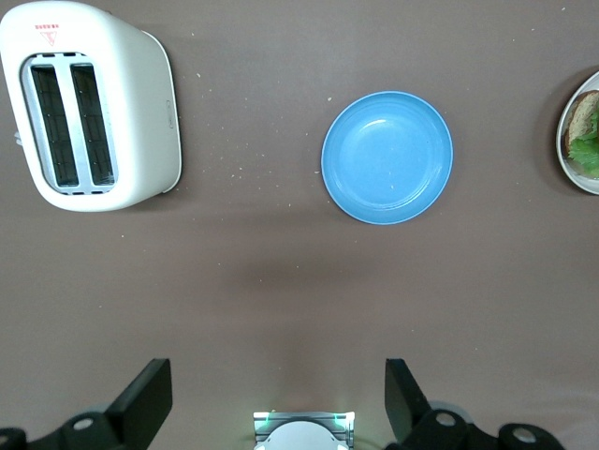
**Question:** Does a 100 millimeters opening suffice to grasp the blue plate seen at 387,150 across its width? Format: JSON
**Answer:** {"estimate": false}

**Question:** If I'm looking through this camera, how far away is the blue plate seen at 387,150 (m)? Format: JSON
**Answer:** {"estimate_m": 0.558}

